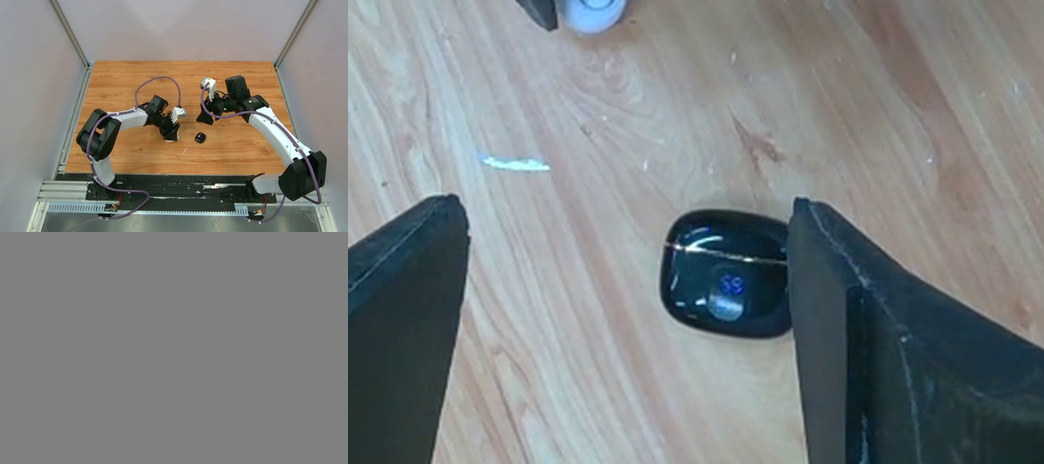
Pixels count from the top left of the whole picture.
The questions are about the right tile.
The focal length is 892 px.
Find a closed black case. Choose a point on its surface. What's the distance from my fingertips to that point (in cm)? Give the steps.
Where the fingertips would meet: at (616, 223), depth ≈ 14.9 cm
Closed black case: at (723, 276), depth ≈ 31.6 cm
Ahead = object depth − fingertip depth = 31.6 − 14.9 = 16.7 cm
Right of the fingertips ≈ 3.2 cm
Down from the fingertips ≈ 3.9 cm
Distance = √(ahead² + right² + down²) = √(16.7² + 3.2² + 3.9²) = 17.4 cm
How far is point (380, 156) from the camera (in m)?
0.373
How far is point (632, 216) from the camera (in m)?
0.349
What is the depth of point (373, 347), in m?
0.102
